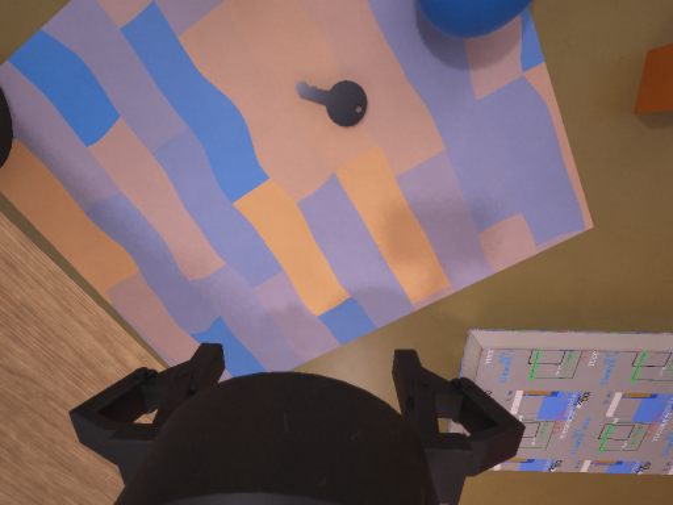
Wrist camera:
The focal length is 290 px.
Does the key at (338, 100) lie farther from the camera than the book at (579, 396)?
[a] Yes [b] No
[b]
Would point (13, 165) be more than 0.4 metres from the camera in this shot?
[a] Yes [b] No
[b]
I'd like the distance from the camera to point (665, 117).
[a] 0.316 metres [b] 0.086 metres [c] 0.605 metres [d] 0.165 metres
[d]
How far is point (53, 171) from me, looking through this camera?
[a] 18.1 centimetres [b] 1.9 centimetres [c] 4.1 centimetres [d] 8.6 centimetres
[a]
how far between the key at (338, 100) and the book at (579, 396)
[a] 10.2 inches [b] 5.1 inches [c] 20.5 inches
[a]
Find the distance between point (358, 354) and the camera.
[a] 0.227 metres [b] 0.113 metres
[a]
